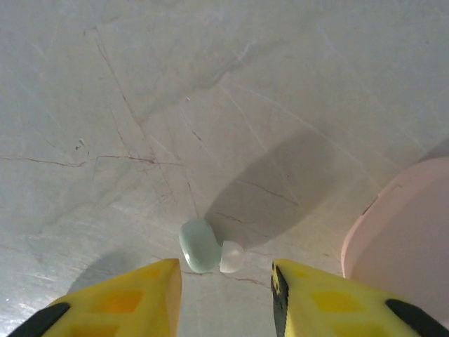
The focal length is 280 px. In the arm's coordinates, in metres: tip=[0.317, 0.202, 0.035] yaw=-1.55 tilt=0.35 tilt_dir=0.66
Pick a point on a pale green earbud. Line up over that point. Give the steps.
Pale green earbud: pixel (200, 246)
Spot straight below the gripper: (237, 243)
Gap right in the picture ≈ -0.015 m
Gap up in the picture ≈ 0.000 m
Picture right, in the arm's axes = (cos(yaw), sin(yaw)) = (cos(-1.55), sin(-1.55)) = (0.021, -1.000)
Picture up, in the arm's axes = (-sin(yaw), cos(yaw)) = (1.000, 0.021)
Move = gap right × picture right + gap up × picture up = -0.015 × (0.021, -1.000) + 0.000 × (1.000, 0.021) = (0.000, 0.015) m
Target = tip + move = (0.317, 0.202) + (0.000, 0.015) = (0.317, 0.217) m
Length of the move = √(0.000² + 0.015²) = 0.015 m
Already lined up (within 0.02 m)? 0.015 < 0.02, so yes
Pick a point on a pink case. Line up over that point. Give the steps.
Pink case: pixel (400, 232)
Spot straight below the gripper: (237, 243)
Gap right in the picture ≈ 0.057 m
Gap up in the picture ≈ 0.012 m
Picture right, in the arm's axes = (cos(yaw), sin(yaw)) = (cos(-1.55), sin(-1.55)) = (0.021, -1.000)
Picture up, in the arm's axes = (-sin(yaw), cos(yaw)) = (1.000, 0.021)
Move = gap right × picture right + gap up × picture up = 0.057 × (0.021, -1.000) + 0.012 × (1.000, 0.021) = (0.013, -0.057) m
Target = tip + move = (0.317, 0.202) + (0.013, -0.057) = (0.330, 0.145) m
Length of the move = √(0.013² + (-0.057)²) = 0.058 m
Already lined up (within 0.02 m)? 0.058 ≥ 0.02, so no
